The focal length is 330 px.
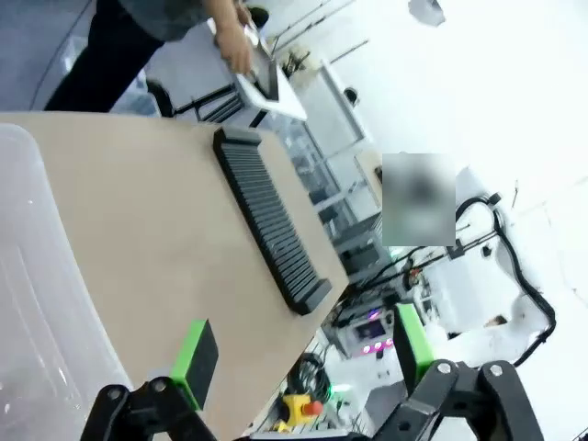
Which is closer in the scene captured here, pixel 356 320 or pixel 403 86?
pixel 356 320

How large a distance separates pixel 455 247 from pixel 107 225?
223.4 cm

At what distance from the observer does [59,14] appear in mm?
1578

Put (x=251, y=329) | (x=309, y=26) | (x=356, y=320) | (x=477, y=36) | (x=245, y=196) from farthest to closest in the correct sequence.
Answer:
(x=309, y=26) → (x=477, y=36) → (x=356, y=320) → (x=245, y=196) → (x=251, y=329)

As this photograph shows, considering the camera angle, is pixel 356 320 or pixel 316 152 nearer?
pixel 356 320

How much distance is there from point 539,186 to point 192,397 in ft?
15.164

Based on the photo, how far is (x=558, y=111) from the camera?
10.215 feet

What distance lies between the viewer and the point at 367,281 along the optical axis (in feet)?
8.433

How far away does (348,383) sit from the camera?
92.2cm

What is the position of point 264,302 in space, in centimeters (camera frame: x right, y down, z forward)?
(-6.3, 16.3, 68.8)

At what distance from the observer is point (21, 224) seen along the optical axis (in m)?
0.308

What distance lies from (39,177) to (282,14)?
4.841m

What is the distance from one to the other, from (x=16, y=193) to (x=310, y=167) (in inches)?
140.72

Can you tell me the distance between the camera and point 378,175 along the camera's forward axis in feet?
8.862

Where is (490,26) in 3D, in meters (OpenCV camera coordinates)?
(2.513, -2.555, 3.200)

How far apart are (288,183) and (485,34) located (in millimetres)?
4031

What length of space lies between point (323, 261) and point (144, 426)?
36.64 inches

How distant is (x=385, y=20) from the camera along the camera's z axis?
368.4cm

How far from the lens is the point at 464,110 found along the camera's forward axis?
11.856ft

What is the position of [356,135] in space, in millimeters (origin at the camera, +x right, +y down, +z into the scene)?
(726, -1055, 3769)

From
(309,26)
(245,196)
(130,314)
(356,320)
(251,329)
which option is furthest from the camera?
(309,26)

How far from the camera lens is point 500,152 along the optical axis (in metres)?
3.552

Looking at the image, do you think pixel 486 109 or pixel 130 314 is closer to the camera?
pixel 130 314
